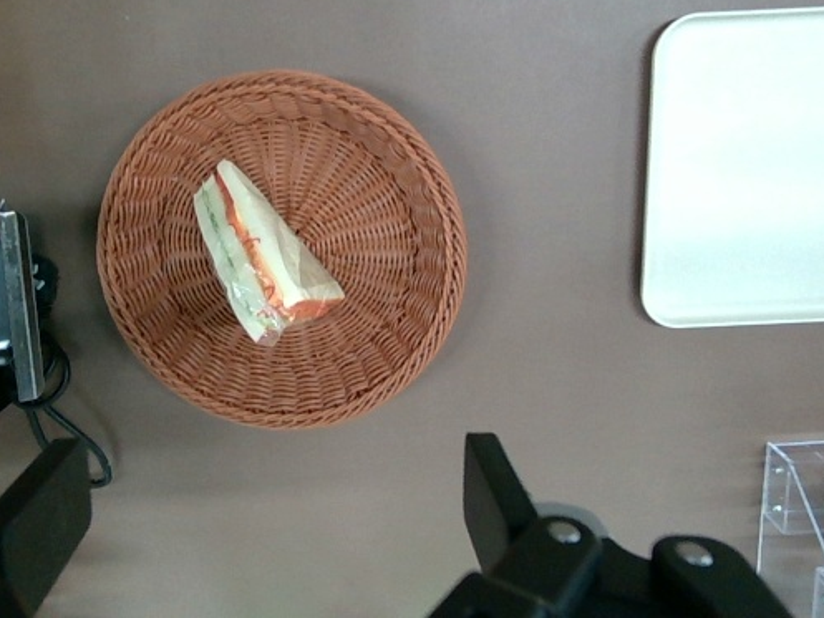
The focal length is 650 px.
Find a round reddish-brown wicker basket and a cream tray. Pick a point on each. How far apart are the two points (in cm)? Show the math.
Round reddish-brown wicker basket: at (388, 302), depth ≈ 56.1 cm
Cream tray: at (765, 161), depth ≈ 53.6 cm
Gap in the image plane ≈ 33.7 cm
Depth gap = 56.1 − 53.6 = 2.5 cm
Straight-line distance = √(gap in the image plane² + depth gap²) = √(33.7² + 2.5²) = 33.8 cm
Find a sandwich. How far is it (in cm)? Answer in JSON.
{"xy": [261, 251], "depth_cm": 46.5}
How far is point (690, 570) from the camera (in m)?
0.09
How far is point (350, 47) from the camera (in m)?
0.52
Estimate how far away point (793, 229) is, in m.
0.55
